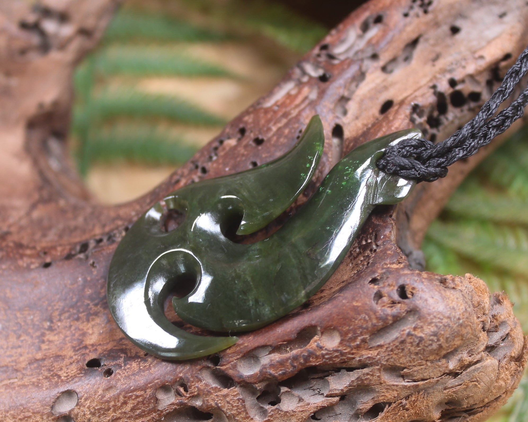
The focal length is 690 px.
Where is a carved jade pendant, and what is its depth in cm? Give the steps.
Location: (244, 266)
Opposite edges: (115, 321), (420, 135)
Span in the image = √((420 − 115)² + (321 − 135)²) = 357 px
Real span ≈ 5.2 cm
Distance from the camera = focal length × real span / span in the image = 690 × 5.2 / 357 = 10.1 cm
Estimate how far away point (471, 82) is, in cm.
11.4
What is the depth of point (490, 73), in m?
0.115
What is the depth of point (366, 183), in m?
0.099
